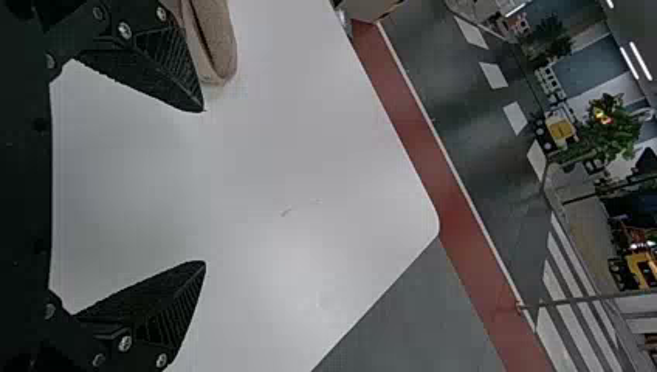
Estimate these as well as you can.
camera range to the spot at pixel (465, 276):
241.8 cm
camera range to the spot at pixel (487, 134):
452.4 cm
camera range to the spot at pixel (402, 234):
49.1 cm
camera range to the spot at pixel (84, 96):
25.6 cm
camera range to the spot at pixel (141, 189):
25.9 cm
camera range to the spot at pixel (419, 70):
344.9 cm
